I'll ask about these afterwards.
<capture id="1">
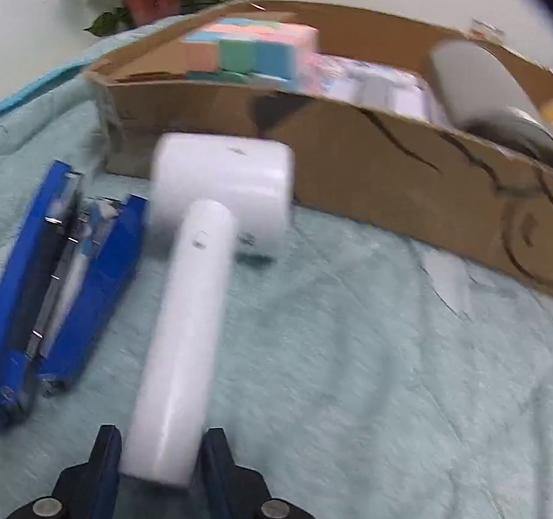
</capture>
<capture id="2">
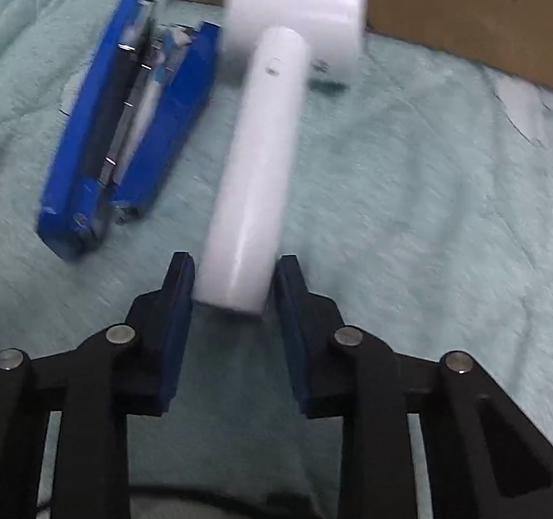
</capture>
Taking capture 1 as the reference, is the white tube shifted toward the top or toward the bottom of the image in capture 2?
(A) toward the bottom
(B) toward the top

(B) toward the top

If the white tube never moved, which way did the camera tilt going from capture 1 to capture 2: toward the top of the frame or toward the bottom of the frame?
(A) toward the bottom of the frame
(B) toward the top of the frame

(A) toward the bottom of the frame

